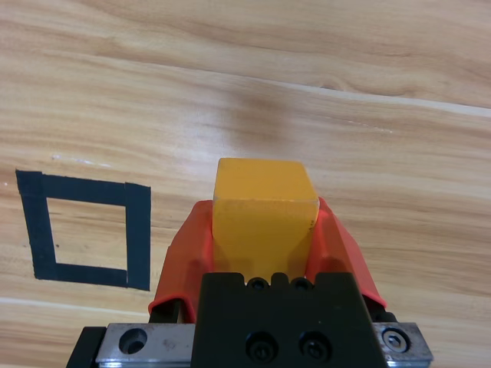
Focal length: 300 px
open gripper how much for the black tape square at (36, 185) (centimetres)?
10.1 centimeters
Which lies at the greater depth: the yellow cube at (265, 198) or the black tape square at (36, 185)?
The black tape square
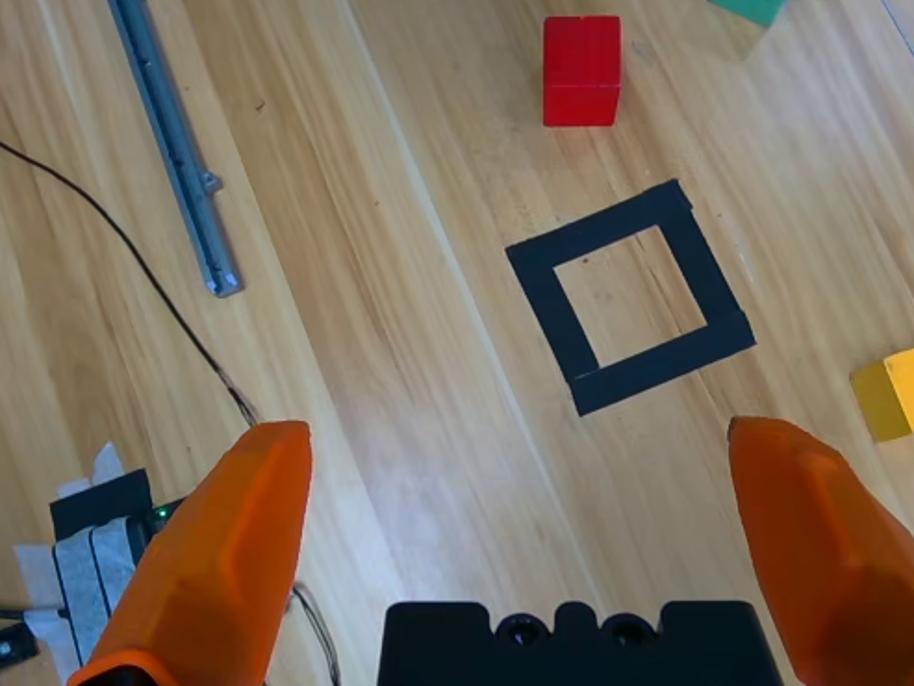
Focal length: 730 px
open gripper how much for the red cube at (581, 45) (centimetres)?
4.0 centimeters
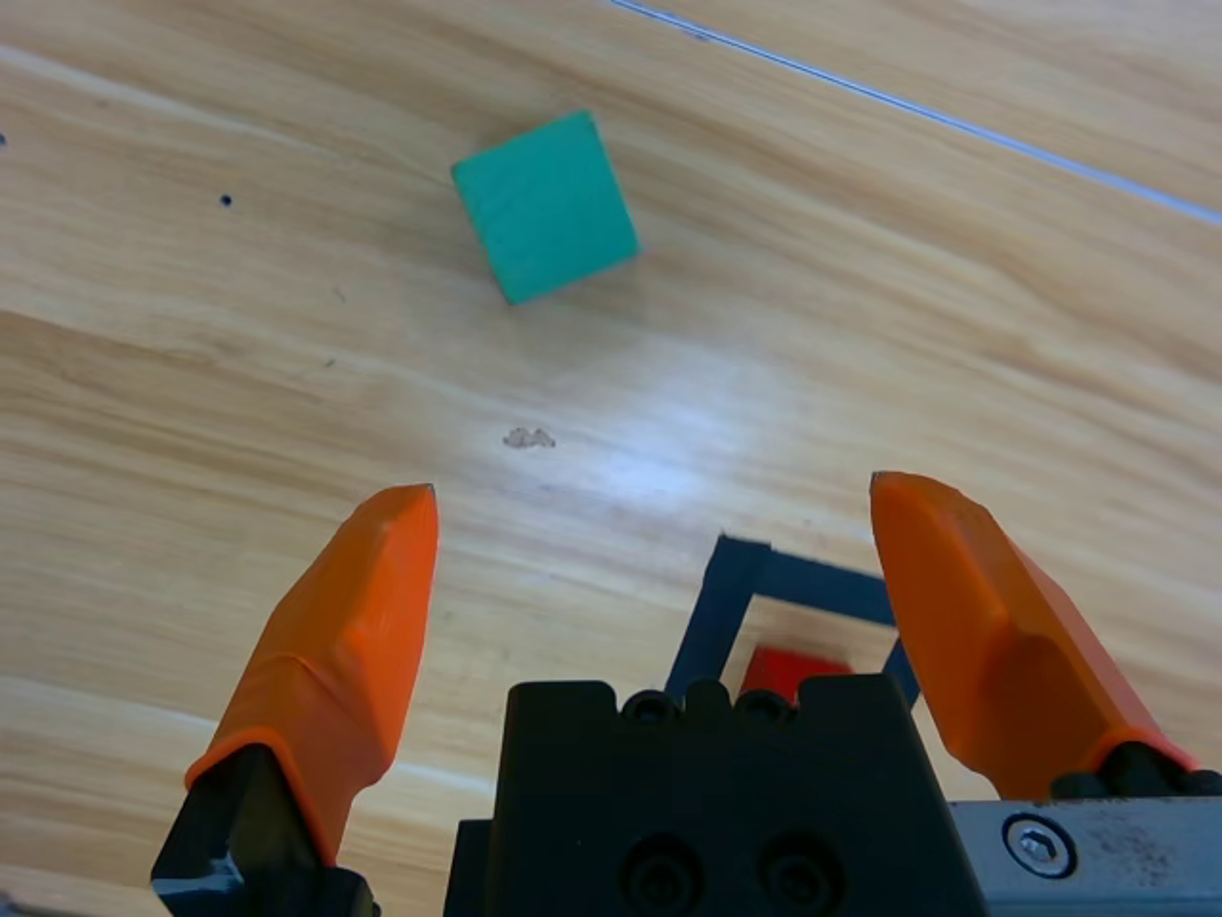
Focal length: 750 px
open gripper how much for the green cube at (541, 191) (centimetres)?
3.9 centimeters
